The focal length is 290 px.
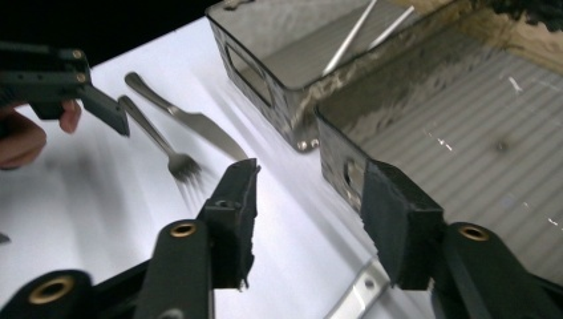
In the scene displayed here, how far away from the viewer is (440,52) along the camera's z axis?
0.231 meters

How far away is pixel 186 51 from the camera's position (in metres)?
0.385

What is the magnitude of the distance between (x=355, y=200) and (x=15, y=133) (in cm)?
26.3

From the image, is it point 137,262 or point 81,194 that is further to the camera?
point 81,194

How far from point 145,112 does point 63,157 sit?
9.7 cm

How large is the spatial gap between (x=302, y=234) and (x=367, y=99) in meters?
0.111

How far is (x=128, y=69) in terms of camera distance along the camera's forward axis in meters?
0.379

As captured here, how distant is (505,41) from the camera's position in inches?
11.47

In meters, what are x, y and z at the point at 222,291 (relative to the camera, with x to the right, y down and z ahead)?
(-0.041, 0.093, 0.202)

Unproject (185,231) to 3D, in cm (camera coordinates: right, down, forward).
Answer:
(-2.1, 1.6, 6.3)

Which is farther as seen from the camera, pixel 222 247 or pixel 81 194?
pixel 81 194

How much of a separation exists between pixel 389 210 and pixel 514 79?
280mm

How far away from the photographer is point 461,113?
0.255m

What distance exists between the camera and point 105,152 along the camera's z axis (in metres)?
0.301

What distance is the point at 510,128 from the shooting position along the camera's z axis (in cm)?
23.9

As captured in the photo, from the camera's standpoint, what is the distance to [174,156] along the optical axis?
0.916 feet
